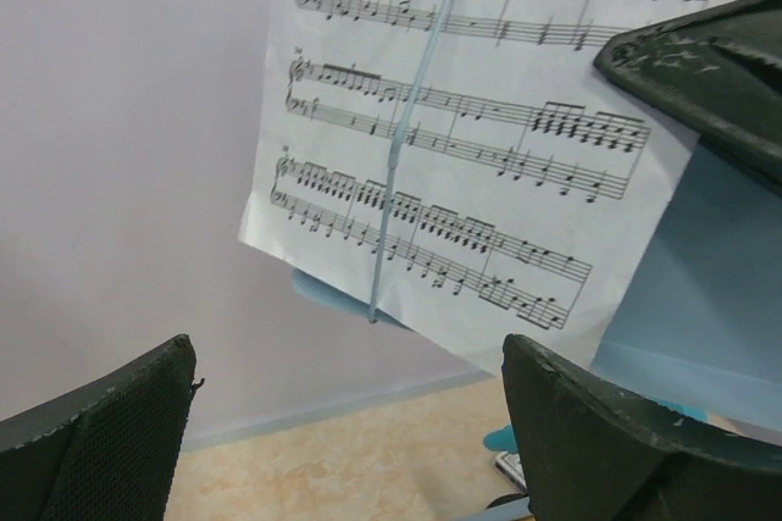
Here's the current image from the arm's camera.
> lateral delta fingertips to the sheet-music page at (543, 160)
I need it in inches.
3.1 inches to the right
